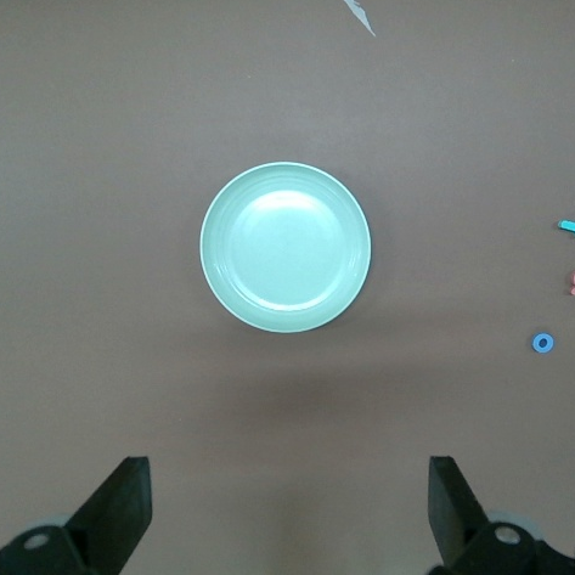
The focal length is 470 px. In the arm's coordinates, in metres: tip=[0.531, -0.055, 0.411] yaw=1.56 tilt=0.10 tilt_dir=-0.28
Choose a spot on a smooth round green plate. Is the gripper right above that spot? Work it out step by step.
Smooth round green plate: pixel (286, 240)
Where the gripper would land: (321, 277)
Error right in the picture ≈ -0.041 m
Error up in the picture ≈ 0.045 m
Picture right, in the arm's axes = (cos(yaw), sin(yaw)) = (cos(1.56), sin(1.56)) = (0.011, 1.000)
Picture up, in the arm's axes = (-sin(yaw), cos(yaw)) = (-1.000, 0.011)
Move = error right × picture right + error up × picture up = -0.041 × (0.011, 1.000) + 0.045 × (-1.000, 0.011) = (-0.045, -0.041) m
New position = tip + move = (0.531, -0.055) + (-0.045, -0.041) = (0.486, -0.096) m
Length of the move = √((-0.045)² + (-0.041)²) = 0.061 m
Lined up (within 0.02 m)? 0.061 ≥ 0.02, so no
